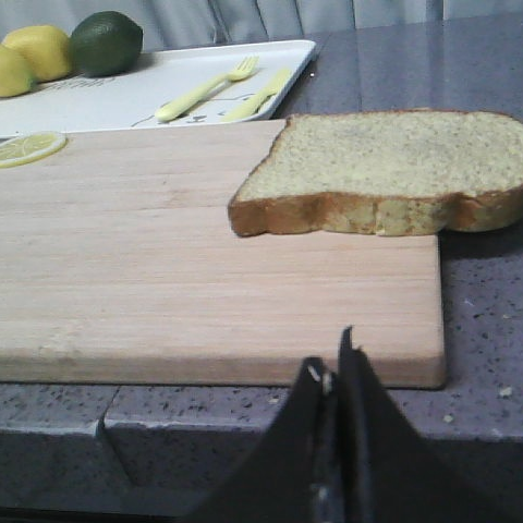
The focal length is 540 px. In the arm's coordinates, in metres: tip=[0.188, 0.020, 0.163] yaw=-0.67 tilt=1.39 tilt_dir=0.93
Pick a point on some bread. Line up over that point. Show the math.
Bread: pixel (399, 168)
Where the gripper would land: below the picture
Gap right in the picture ≈ 0.030 m
Gap up in the picture ≈ 0.159 m
Picture right, in the arm's axes = (cos(yaw), sin(yaw)) = (cos(-0.67), sin(-0.67)) = (0.784, -0.621)
Picture up, in the arm's axes = (-sin(yaw), cos(yaw)) = (0.621, 0.784)
Move = gap right * picture right + gap up * picture up = 0.030 * (0.784, -0.621) + 0.159 * (0.621, 0.784) = (0.122, 0.106) m
Target = tip + move = (0.188, 0.020) + (0.122, 0.106) = (0.310, 0.126) m
Length of the move = sqrt(0.122^2 + 0.106^2) = 0.162 m
Already lined up (within 0.02 m)? 0.162 >= 0.02, so no
